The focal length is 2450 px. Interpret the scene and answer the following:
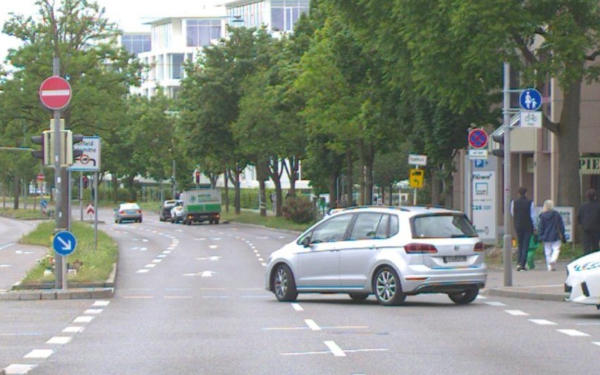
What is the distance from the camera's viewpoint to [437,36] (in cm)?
6063

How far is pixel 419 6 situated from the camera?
199 ft

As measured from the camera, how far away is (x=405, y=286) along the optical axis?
38791 mm

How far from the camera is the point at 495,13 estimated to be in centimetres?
5837
